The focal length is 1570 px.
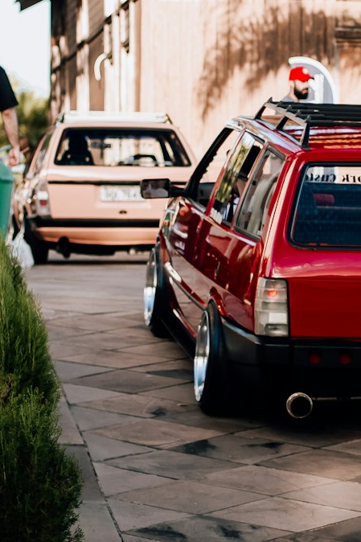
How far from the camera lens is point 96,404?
864 cm

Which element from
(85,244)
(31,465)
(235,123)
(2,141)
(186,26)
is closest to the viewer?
(31,465)

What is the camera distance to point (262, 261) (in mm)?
7558

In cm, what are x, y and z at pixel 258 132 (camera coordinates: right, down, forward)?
(43, -77, 870)

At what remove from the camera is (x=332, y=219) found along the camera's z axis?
7775 mm

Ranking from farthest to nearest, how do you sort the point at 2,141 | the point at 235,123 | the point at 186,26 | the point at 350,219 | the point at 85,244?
the point at 2,141, the point at 186,26, the point at 85,244, the point at 235,123, the point at 350,219

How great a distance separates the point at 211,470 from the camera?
23.7 feet

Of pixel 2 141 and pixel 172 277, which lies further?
pixel 2 141

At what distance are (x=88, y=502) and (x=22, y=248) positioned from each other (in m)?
13.4

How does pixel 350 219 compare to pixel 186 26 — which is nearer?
pixel 350 219

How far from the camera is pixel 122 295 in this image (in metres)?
13.2

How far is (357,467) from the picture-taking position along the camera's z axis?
24.0 feet

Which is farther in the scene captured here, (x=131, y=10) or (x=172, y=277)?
(x=131, y=10)

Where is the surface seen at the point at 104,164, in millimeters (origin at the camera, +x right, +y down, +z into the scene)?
(-801, -1119, 16524)

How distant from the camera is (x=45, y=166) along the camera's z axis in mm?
16510

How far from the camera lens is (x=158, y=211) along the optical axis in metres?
16.2

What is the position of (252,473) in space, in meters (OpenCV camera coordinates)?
(0.33, 0.92, 7.20)

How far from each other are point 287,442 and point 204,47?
53.8ft

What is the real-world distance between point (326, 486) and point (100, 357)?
330cm

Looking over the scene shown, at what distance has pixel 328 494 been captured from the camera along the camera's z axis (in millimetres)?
6828

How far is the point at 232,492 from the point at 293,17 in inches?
701

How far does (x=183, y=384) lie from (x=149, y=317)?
173cm

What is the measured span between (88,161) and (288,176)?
9082mm
